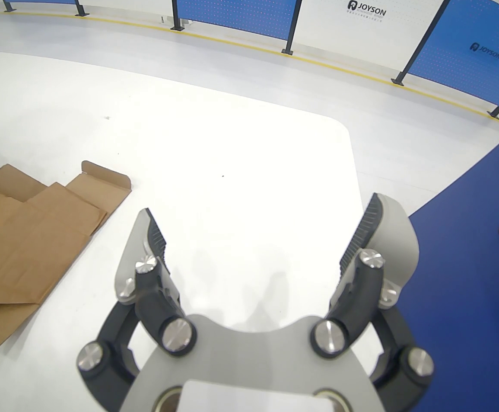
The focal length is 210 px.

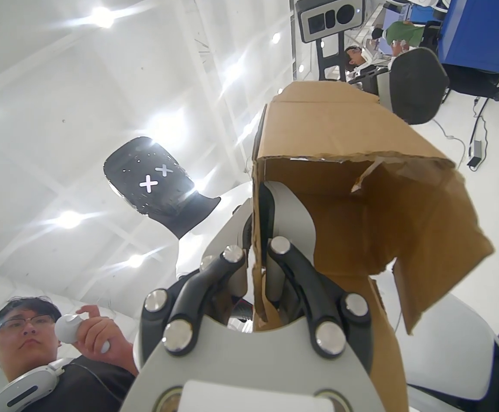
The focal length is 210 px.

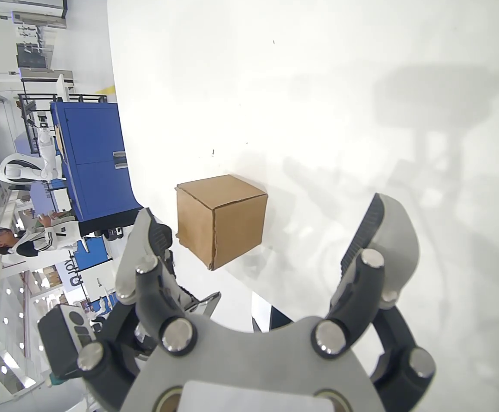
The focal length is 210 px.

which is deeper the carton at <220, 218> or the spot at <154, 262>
The carton at <220, 218>
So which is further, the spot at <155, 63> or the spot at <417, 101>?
The spot at <155, 63>
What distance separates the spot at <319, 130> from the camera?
7.5 in
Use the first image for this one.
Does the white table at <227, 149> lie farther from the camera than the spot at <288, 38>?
Nope
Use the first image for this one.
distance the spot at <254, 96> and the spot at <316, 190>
71.9 in
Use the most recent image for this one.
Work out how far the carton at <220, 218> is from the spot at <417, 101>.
7.4 in
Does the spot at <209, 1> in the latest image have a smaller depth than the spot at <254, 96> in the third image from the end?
Yep
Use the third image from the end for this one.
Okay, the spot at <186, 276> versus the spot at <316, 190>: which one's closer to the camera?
The spot at <186, 276>
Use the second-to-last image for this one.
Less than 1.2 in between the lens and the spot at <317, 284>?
Nope
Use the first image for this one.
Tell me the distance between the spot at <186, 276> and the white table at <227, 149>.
8.9 in
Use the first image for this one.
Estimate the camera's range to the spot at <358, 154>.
63.2 in
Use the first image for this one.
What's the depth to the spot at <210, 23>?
98.7 in
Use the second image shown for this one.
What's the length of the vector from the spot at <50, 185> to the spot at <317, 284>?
162.1 in
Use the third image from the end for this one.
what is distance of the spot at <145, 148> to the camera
13.3 in
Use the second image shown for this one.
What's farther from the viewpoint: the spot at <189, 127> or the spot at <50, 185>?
The spot at <189, 127>
